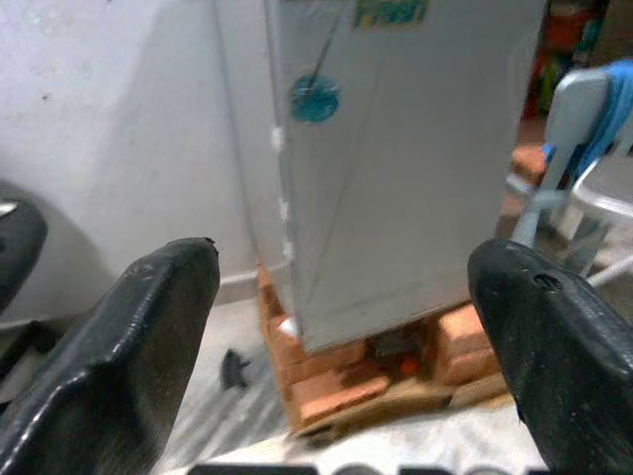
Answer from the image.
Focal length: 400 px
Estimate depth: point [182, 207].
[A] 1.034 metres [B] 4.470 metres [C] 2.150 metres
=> [A] 1.034 metres
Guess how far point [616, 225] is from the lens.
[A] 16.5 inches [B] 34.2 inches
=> [B] 34.2 inches
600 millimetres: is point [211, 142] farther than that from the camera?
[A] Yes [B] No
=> [A] Yes
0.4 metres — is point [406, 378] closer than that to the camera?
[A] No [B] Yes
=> [A] No
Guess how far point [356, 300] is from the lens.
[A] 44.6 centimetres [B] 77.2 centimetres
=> [B] 77.2 centimetres
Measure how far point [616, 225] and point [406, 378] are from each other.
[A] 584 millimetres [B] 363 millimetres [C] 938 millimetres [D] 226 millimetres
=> [A] 584 millimetres
